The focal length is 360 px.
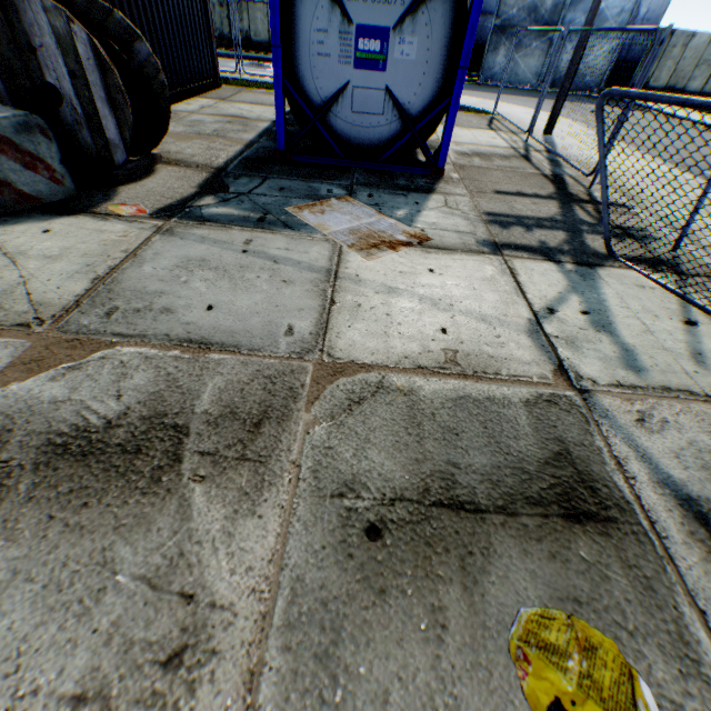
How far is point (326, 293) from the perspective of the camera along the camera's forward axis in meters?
3.24

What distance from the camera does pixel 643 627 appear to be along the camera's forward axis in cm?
154

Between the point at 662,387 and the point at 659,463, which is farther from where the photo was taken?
the point at 662,387

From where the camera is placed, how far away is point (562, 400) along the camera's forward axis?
250 centimetres

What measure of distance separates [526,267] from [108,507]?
421cm

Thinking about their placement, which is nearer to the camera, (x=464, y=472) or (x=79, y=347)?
(x=464, y=472)

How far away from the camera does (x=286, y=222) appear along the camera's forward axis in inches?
170

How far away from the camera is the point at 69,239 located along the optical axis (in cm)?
357

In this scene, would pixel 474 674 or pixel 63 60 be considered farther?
pixel 63 60

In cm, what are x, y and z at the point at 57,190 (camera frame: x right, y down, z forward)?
(-347, -192, 414)

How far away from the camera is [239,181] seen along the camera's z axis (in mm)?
5230

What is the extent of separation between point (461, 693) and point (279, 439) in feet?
4.49

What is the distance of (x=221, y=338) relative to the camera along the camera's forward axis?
105 inches

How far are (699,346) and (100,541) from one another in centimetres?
455

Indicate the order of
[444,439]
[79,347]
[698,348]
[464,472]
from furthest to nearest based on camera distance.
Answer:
[698,348] → [79,347] → [444,439] → [464,472]

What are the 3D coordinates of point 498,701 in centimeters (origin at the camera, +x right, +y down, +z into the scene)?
(53, 129, 133)

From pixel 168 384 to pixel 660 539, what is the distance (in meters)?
2.93

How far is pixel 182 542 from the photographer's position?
1632mm

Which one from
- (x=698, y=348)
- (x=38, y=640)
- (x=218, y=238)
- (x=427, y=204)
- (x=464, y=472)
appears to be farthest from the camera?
(x=427, y=204)

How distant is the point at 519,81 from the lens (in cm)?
2375

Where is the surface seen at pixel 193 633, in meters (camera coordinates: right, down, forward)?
(-0.63, 1.09, 1.40)

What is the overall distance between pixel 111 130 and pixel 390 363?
4.65m

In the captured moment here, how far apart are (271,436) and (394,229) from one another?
3.27m
